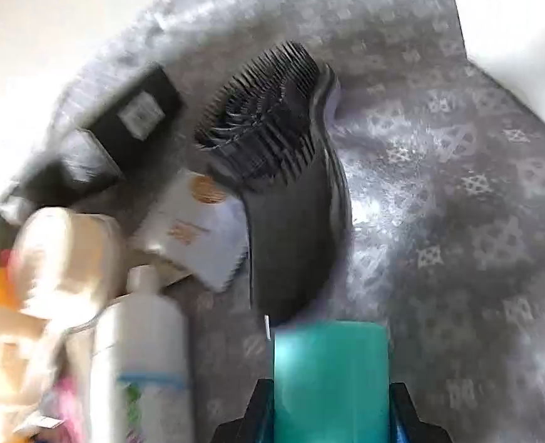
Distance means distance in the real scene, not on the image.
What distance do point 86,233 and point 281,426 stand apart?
0.13m

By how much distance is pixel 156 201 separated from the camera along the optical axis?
0.23 metres

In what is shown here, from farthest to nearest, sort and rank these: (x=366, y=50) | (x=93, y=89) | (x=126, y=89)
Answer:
(x=93, y=89) > (x=126, y=89) > (x=366, y=50)

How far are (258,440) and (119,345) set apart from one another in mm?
90

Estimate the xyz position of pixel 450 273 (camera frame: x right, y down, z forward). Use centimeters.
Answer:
(6.2, 1.7, 12.5)

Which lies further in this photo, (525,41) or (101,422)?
(101,422)

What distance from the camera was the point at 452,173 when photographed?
5.66 inches

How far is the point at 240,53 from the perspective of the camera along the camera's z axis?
0.929ft

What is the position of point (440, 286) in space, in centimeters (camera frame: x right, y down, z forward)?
(5.9, 2.2, 12.4)

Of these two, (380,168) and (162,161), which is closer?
(380,168)

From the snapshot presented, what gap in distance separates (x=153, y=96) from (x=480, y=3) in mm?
216

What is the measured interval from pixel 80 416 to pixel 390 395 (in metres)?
0.16

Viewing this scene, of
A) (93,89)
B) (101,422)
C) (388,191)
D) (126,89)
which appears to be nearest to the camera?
(101,422)

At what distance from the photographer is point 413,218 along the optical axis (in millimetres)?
143

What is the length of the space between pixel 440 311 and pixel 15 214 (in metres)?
0.27

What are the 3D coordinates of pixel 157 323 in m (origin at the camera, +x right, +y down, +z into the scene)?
(-0.051, 0.042, 0.159)

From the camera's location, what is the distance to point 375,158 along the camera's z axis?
0.17m

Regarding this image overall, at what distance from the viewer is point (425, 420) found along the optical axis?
10.5cm

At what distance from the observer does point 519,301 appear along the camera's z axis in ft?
0.35

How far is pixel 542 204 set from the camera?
11.8 centimetres

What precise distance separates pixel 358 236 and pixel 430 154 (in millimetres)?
48

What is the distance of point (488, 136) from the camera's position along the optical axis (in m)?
0.14

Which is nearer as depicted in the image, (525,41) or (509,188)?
(525,41)
